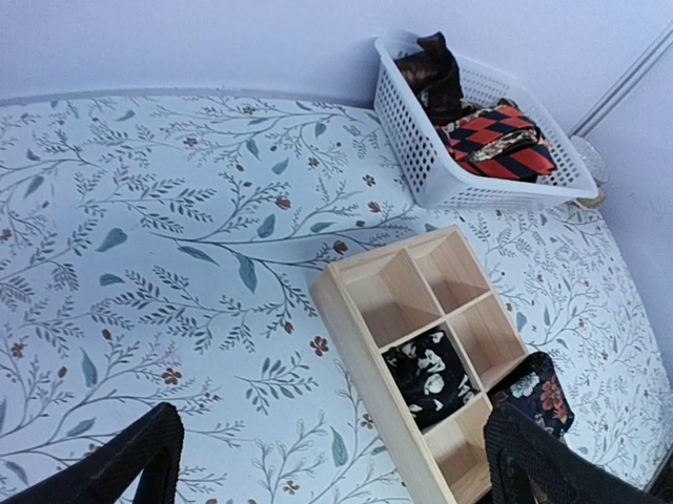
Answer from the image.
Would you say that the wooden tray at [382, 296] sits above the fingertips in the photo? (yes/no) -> yes
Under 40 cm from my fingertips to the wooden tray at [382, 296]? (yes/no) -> yes
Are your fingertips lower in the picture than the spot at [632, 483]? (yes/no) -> no
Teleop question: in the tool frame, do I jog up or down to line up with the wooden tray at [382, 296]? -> down
